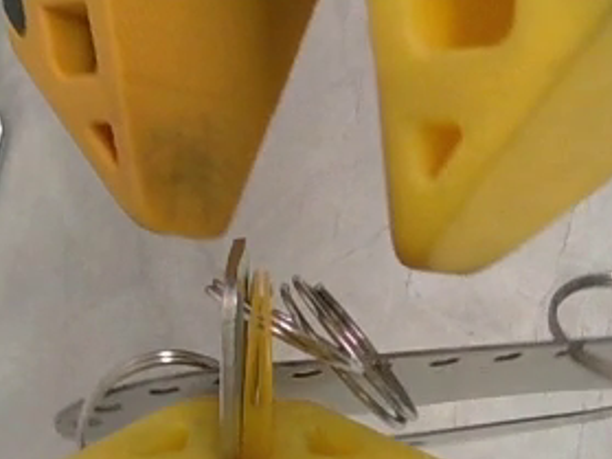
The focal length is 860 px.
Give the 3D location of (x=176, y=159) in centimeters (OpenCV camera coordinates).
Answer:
(-1.7, -0.9, 11.3)

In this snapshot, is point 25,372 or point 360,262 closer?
point 360,262

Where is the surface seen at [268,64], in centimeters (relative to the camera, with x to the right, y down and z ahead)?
(-0.6, -2.4, 12.5)

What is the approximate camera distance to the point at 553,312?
1.054 feet

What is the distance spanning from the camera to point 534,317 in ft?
1.083

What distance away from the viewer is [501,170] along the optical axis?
0.079 m

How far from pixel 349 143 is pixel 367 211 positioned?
0.107ft

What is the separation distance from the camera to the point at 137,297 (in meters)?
0.392

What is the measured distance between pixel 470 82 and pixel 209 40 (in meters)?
0.050

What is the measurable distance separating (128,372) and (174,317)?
42 millimetres

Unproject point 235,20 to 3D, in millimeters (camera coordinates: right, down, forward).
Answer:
(-10, -29, 119)

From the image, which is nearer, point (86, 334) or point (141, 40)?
point (141, 40)

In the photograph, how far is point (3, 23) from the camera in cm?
47.5

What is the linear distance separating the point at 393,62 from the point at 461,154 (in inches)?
0.42

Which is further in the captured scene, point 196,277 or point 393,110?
point 196,277

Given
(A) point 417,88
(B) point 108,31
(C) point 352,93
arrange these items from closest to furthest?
(A) point 417,88 → (B) point 108,31 → (C) point 352,93

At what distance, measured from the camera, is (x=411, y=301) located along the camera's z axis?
1.140ft

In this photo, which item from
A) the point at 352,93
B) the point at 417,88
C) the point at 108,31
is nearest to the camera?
the point at 417,88

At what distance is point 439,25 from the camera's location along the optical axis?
80 mm

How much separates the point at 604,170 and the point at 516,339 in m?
0.250

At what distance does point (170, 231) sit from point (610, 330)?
0.244 meters

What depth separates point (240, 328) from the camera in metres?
0.085

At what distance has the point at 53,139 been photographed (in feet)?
1.428
